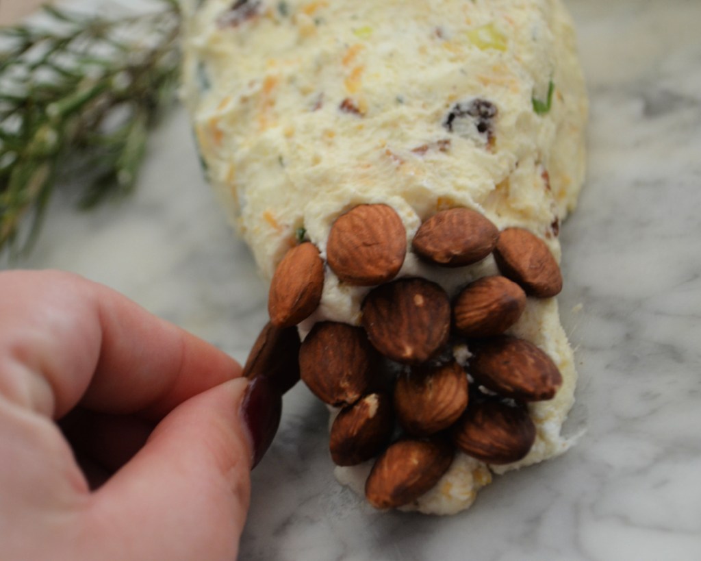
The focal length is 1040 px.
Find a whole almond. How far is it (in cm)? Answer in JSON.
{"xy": [515, 369], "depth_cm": 22.5}
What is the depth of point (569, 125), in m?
0.29
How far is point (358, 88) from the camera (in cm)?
26.6
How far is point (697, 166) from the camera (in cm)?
29.0
